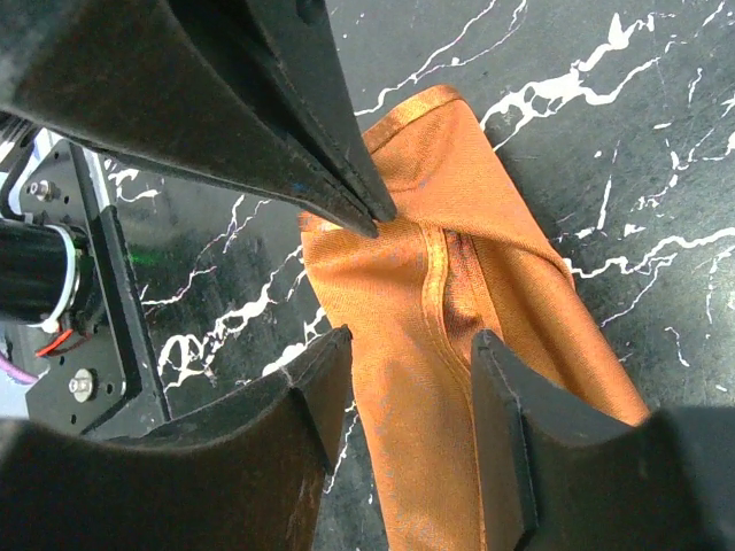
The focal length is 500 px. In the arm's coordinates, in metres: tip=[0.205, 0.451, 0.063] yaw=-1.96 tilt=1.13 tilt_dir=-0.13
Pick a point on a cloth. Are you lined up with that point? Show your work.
Cloth: pixel (461, 272)
Going straight down, the gripper lands at: (445, 343)
Gap right in the picture ≈ 0.004 m
Gap up in the picture ≈ 0.025 m
Picture right, in the arm's axes = (cos(yaw), sin(yaw)) = (cos(-1.96), sin(-1.96)) = (-0.379, -0.925)
Picture up, in the arm's axes = (-sin(yaw), cos(yaw)) = (0.925, -0.379)
Move = gap right × picture right + gap up × picture up = 0.004 × (-0.379, -0.925) + 0.025 × (0.925, -0.379) = (0.022, -0.013) m
Goal = tip + move = (0.205, 0.451) + (0.022, -0.013) = (0.227, 0.438) m
Length of the move = √(0.022² + (-0.013)²) = 0.026 m
Lined up (within 0.02 m)? 0.026 ≥ 0.02, so no
